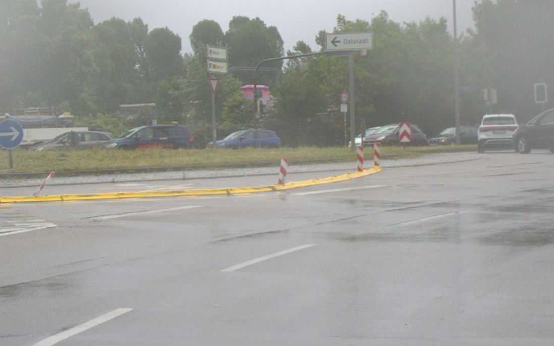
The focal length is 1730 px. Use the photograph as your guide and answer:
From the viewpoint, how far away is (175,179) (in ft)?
109

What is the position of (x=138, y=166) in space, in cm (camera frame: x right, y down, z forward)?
(-283, -13, 3538)

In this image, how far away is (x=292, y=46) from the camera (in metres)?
45.5

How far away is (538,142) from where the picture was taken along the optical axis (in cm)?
6073

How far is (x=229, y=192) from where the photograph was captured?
94.4 ft

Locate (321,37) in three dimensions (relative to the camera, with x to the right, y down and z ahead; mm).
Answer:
(1164, -3532, 45287)

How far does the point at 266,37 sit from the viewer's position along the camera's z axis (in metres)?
45.5

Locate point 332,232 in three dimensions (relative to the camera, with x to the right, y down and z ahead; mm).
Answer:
(1470, 1558, 45671)

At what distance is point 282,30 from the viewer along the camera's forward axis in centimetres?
4498

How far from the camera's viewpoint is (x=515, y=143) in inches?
2730

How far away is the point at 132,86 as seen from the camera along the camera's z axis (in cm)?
3495

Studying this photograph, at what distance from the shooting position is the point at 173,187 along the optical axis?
100ft
